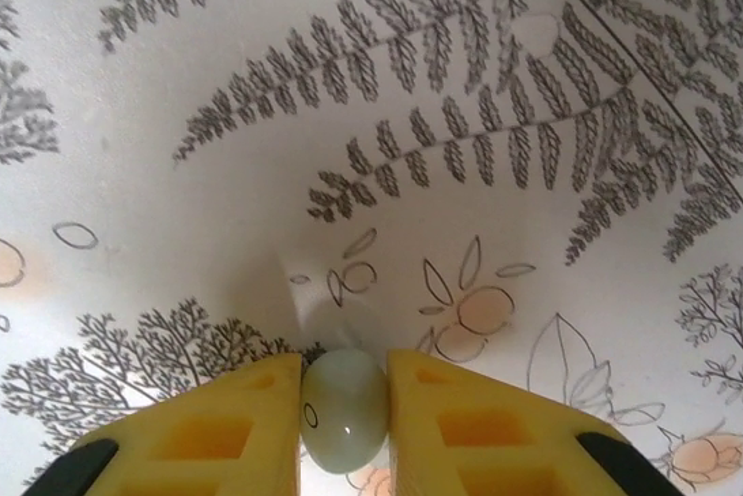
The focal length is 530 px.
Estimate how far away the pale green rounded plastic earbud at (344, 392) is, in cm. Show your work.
True size ≈ 2.0 cm
Endpoints: (344, 349), (344, 473)
Size in the image = 473 - 349 = 124 px
Depth = focal length × true size / size in the image = 530 × 2.0 / 124 = 8.5 cm
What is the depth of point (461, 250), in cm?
8.9
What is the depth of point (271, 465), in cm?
5.8
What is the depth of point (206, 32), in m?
0.072
